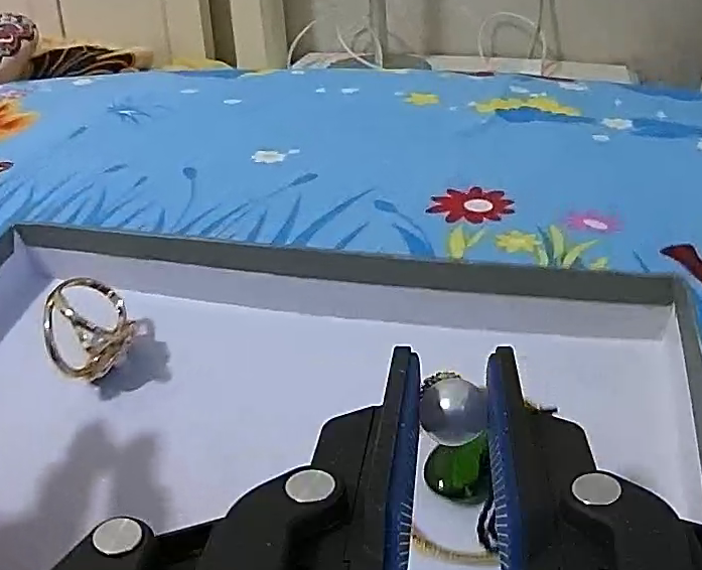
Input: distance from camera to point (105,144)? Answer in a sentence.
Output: The distance from the camera to point (105,144) is 15.2 inches.
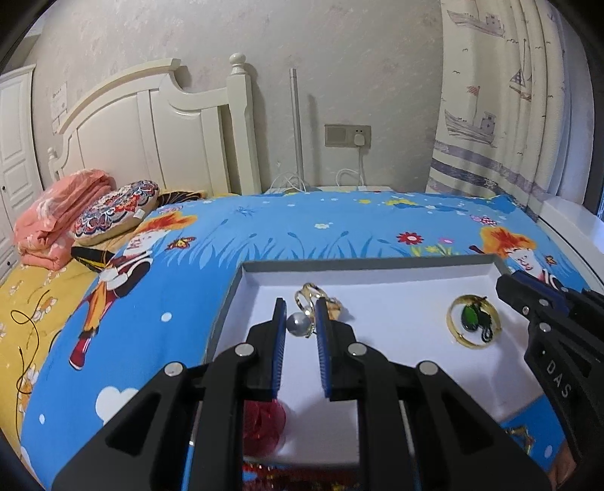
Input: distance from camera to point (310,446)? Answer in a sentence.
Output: The distance from the camera to point (310,446) is 4.3 inches.
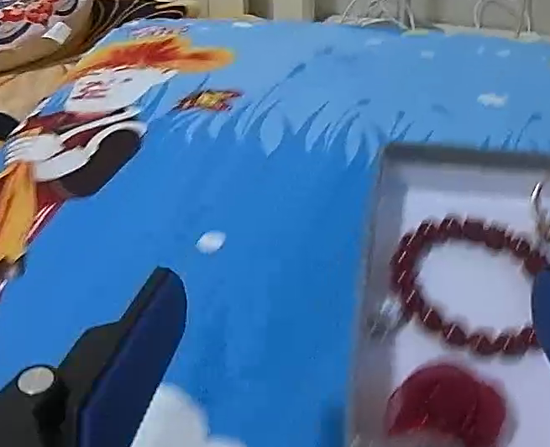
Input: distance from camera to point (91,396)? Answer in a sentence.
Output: The distance from the camera to point (91,396) is 3.1 inches.
